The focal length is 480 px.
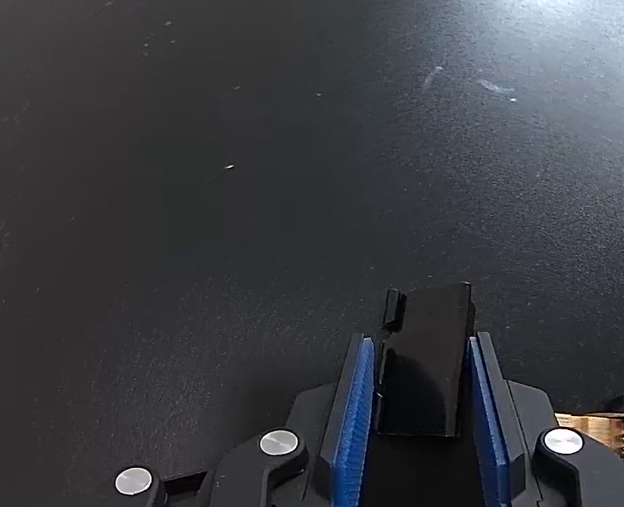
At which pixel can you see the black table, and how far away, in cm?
(258, 95), 17.7 cm

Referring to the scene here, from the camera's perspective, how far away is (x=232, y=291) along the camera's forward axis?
0.466 ft

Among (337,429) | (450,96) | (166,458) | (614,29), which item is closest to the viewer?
(337,429)

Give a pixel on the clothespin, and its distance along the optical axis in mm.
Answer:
(611, 428), 106 mm

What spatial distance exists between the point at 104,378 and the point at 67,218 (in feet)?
0.20

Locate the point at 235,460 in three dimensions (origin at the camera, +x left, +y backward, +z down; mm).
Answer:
(15, -78, 35)

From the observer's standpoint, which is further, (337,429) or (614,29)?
(614,29)

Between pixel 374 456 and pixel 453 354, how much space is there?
34 millimetres

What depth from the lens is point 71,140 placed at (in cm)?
17.5

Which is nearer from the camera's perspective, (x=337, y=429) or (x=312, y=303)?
(x=337, y=429)

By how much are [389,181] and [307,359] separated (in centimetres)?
6.4

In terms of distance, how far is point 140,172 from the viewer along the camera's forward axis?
0.539 feet

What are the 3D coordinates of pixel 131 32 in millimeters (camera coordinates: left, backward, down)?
(91, -204, -102)

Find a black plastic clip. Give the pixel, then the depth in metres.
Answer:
[427,354], 0.118 metres

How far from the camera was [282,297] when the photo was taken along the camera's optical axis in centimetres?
14.0

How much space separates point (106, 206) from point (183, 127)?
41 millimetres

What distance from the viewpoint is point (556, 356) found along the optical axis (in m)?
0.12

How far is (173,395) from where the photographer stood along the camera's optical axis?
0.423 feet

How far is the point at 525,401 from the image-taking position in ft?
0.28

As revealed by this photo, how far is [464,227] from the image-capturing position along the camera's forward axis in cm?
14.6
